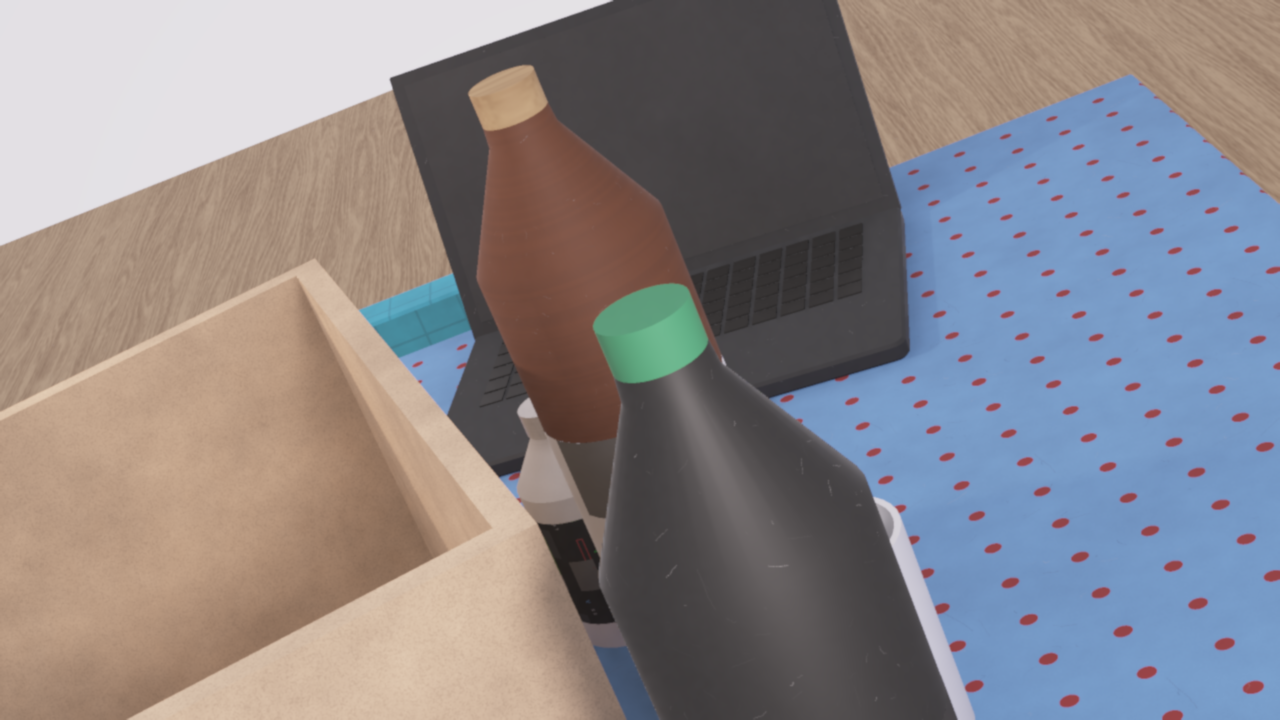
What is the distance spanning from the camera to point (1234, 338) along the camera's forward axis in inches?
44.06

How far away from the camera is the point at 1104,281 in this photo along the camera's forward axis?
1236 millimetres

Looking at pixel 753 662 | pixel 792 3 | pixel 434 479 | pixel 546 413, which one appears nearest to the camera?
pixel 753 662

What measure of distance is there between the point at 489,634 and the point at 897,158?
2.920 meters

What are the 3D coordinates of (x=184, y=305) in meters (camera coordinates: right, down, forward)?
(-0.939, -0.112, 4.336)

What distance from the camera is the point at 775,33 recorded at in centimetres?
142.2

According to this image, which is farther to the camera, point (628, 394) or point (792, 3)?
point (792, 3)

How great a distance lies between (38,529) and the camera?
106.3 centimetres

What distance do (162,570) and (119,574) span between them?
2.2cm

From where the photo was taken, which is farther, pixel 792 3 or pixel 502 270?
pixel 792 3

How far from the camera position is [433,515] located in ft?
3.210

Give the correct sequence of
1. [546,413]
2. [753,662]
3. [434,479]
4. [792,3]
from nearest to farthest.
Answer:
[753,662] → [434,479] → [546,413] → [792,3]

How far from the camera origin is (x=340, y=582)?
1.126 metres

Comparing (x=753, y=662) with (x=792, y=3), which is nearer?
(x=753, y=662)

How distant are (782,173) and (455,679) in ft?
2.493

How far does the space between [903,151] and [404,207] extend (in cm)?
122.2

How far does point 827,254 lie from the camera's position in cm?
139.2

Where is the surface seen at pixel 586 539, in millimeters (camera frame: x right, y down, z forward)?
(-27, 89, 1045)

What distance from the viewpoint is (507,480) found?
1.297 m

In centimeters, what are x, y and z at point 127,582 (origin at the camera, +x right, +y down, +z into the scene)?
(-26.5, 11.5, 108.7)

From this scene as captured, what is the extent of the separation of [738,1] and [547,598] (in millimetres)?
769

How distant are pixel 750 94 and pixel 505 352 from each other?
0.243 meters

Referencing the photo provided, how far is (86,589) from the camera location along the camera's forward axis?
1080 millimetres
